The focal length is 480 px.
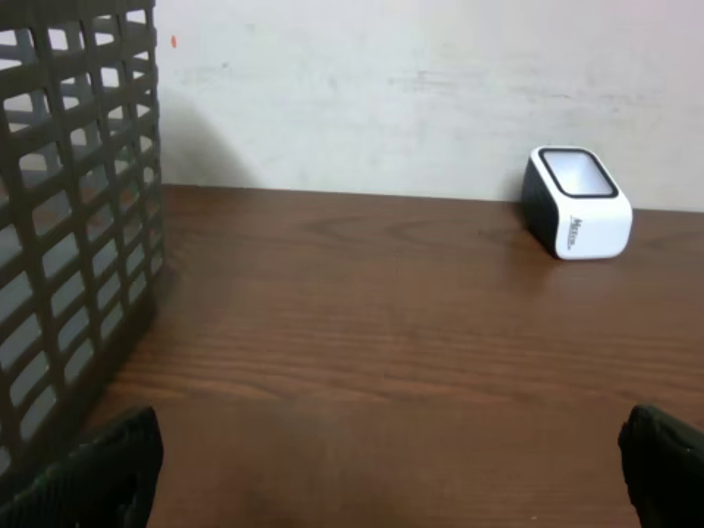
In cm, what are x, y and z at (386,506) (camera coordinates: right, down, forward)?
(1.9, 13.3, 25.9)

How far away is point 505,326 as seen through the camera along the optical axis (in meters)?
0.398

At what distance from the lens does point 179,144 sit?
23.09 inches

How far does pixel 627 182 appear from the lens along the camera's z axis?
0.609 metres

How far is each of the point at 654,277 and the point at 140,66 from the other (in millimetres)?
497

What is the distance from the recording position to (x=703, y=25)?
506mm

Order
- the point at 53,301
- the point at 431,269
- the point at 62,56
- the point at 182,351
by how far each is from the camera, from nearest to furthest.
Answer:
the point at 62,56, the point at 53,301, the point at 182,351, the point at 431,269

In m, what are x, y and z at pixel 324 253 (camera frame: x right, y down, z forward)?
(-0.027, -0.011, 0.490)

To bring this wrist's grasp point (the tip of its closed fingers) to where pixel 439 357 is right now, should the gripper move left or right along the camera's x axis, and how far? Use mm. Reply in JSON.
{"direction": "right", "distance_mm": 61}

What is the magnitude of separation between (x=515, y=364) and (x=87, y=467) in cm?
33.0

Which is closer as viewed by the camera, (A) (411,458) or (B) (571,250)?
(A) (411,458)

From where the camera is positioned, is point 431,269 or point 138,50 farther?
point 431,269

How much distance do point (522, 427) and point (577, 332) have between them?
127 mm

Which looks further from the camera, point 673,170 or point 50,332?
point 673,170

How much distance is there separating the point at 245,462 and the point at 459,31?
47.5 centimetres

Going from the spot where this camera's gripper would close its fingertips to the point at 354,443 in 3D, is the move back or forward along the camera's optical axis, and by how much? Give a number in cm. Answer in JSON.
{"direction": "forward", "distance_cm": 19.8}

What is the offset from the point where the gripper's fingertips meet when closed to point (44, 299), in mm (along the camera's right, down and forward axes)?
(-150, -17, 138)

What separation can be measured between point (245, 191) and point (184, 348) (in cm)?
29.4

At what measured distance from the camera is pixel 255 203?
0.583 meters

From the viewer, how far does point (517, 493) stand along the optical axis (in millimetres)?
265

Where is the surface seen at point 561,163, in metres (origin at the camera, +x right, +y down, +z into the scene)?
(0.229, -0.110, 0.506)

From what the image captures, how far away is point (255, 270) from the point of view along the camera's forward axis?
17.91 inches

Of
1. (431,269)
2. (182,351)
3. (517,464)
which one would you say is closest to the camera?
(517,464)

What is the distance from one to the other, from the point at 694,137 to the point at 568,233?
0.890 feet

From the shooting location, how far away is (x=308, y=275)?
0.453 metres

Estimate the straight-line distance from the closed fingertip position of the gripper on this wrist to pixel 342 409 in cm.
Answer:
22.9

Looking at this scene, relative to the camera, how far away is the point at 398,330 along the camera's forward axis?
387 millimetres
